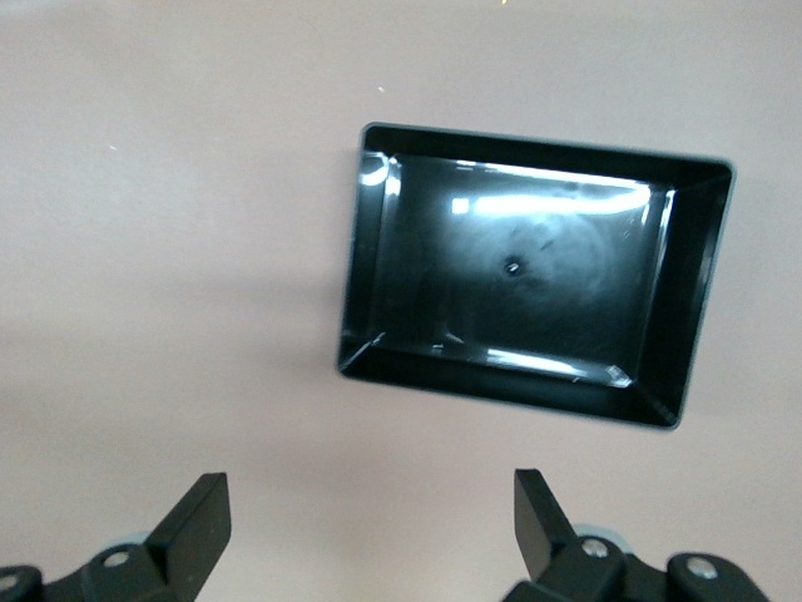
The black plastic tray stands 7.0 centimetres high.
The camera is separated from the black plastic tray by 53.4 centimetres.
